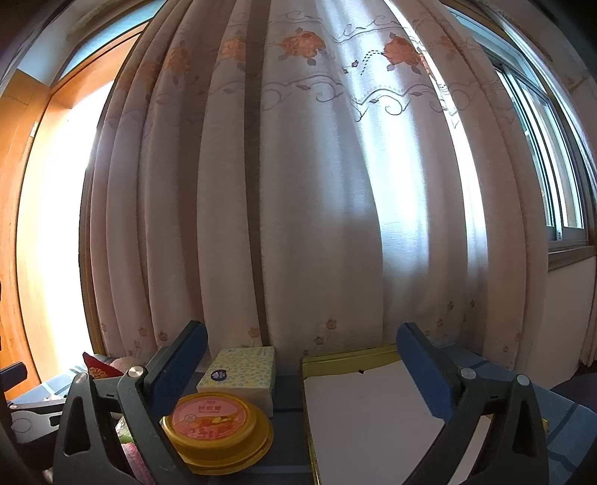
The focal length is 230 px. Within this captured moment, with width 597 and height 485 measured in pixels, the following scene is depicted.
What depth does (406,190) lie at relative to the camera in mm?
362

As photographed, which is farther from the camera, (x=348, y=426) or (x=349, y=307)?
(x=349, y=307)

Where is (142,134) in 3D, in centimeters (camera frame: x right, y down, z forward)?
(-31.0, -23.9, 32.1)

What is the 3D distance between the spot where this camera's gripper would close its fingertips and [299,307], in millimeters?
235

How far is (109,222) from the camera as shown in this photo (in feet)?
0.982

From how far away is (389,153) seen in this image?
0.364 meters

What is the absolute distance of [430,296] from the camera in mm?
370

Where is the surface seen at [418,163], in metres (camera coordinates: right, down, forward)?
(0.211, -0.169, 0.353)

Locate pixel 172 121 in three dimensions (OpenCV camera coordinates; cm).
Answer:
(-22.8, -23.9, 30.7)

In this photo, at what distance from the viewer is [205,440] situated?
135 mm

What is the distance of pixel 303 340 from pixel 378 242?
0.204 metres

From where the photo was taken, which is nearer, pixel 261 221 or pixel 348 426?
pixel 348 426

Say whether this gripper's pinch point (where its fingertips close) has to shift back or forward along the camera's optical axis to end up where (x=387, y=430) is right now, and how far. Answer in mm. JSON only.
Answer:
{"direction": "forward", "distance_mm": 56}

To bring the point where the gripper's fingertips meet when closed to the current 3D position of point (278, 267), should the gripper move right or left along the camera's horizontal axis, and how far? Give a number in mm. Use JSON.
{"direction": "left", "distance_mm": 37}

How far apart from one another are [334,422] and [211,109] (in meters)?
0.496

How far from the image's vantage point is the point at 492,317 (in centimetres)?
28.8

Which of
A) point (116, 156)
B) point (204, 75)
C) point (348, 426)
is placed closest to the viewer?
point (348, 426)

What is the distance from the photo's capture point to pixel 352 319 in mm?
363

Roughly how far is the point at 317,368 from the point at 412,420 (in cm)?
16.8

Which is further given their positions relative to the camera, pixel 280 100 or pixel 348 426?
pixel 280 100

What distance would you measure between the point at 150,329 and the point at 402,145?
1.894 feet

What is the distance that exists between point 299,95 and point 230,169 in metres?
0.178

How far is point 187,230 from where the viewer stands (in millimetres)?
340

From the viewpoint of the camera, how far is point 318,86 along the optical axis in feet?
1.053

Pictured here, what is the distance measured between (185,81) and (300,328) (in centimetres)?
52.8

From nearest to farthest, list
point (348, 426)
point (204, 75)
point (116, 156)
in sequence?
1. point (348, 426)
2. point (116, 156)
3. point (204, 75)

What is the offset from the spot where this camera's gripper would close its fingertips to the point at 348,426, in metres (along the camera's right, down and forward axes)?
(0.052, 0.154, 0.074)
